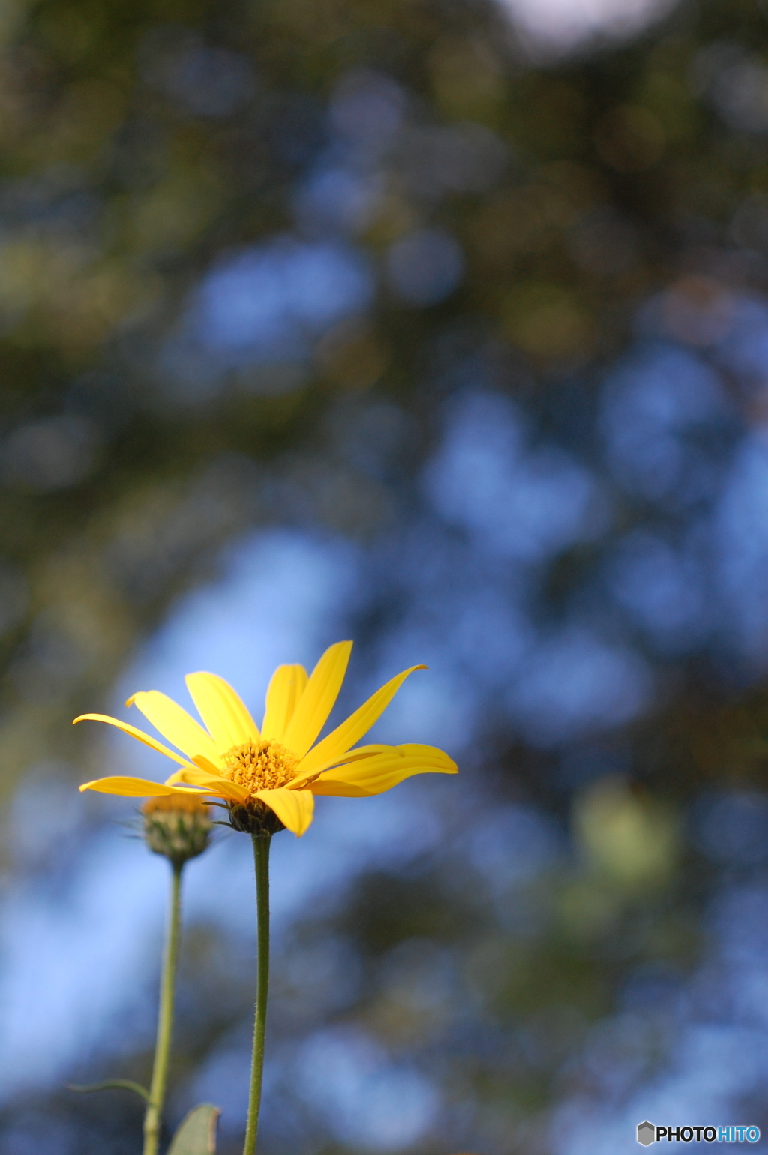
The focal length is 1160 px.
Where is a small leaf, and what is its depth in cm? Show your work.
Position in the image: (112, 1086)
Endpoints: (67, 1084), (145, 1088)
Apparent size = √((145 − 67)² + (1088 − 1084)²) = 78 px
Physical size ≈ 1.5 cm
Distance from the camera = focal length × physical size ÷ apparent size = 1160 × 1.5 ÷ 78 = 22.3 cm
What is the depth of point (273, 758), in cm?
23.8
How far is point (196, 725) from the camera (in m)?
0.242
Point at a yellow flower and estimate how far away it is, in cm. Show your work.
Position in the image: (273, 746)
Endpoints: (75, 722), (439, 750)
Apparent size = √((439 − 75)² + (750 − 722)²) = 365 px
Physical size ≈ 7.3 cm
Distance from the camera = focal length × physical size ÷ apparent size = 1160 × 7.3 ÷ 365 = 23.2 cm
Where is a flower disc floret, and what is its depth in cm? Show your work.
Position in the image: (260, 766)
Endpoints: (224, 766), (298, 763)
Apparent size = √((298 − 224)² + (766 − 763)²) = 74 px
Physical size ≈ 1.5 cm
Distance from the camera = focal length × physical size ÷ apparent size = 1160 × 1.5 ÷ 74 = 23.5 cm
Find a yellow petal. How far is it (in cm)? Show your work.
Position in the image: (382, 770)
Endpoints: (308, 788), (447, 755)
Apparent size = √((447 − 308)² + (788 − 755)²) = 143 px
Physical size ≈ 2.5 cm
Distance from the camera = focal length × physical size ÷ apparent size = 1160 × 2.5 ÷ 143 = 20.3 cm
